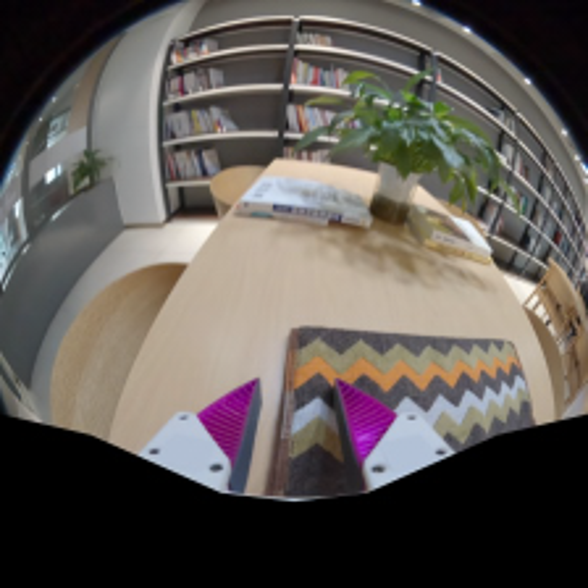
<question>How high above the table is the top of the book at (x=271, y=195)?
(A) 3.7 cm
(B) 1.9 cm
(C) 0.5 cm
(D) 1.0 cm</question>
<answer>A</answer>
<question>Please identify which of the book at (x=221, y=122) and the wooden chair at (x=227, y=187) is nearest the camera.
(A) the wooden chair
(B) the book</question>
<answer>A</answer>
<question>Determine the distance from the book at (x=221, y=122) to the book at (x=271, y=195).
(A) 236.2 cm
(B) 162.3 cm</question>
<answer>B</answer>
